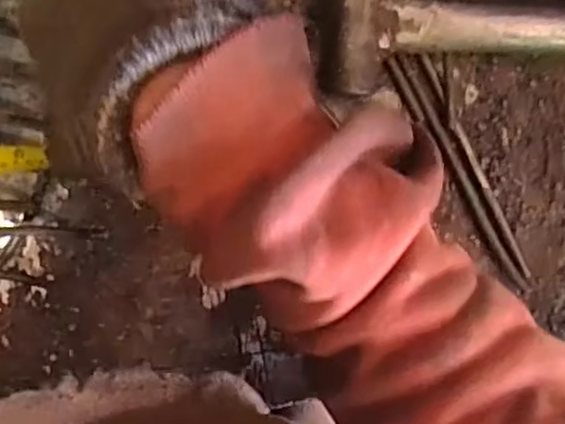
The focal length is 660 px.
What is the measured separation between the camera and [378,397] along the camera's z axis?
0.226 m

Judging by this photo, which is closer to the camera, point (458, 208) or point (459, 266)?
point (459, 266)

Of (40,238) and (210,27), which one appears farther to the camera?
(40,238)

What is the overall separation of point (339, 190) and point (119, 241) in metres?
0.164

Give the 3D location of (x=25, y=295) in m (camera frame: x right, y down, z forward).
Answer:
(-0.140, 0.046, 0.351)

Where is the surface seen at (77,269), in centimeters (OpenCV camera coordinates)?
(-11.2, 3.1, 35.3)

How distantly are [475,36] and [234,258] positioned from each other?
0.575 ft

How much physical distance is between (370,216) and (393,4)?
5.46 inches

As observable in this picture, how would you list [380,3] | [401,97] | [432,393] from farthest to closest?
[401,97] → [380,3] → [432,393]

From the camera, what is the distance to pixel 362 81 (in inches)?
12.87

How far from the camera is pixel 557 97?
35.2 centimetres

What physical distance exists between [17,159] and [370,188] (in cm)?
18.1

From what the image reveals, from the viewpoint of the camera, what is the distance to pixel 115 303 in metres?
0.355

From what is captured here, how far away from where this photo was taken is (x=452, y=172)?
353 millimetres

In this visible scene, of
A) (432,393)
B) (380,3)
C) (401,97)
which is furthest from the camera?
(401,97)

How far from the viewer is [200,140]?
8.70 inches

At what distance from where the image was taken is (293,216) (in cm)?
21.7

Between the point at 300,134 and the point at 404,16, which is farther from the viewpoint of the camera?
the point at 404,16

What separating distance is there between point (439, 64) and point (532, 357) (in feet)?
0.565

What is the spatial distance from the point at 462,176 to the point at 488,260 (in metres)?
0.048

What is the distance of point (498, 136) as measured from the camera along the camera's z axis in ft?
1.160

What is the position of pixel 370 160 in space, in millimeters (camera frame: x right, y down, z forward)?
(33, -19, 248)

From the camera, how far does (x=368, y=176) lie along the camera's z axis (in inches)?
9.37
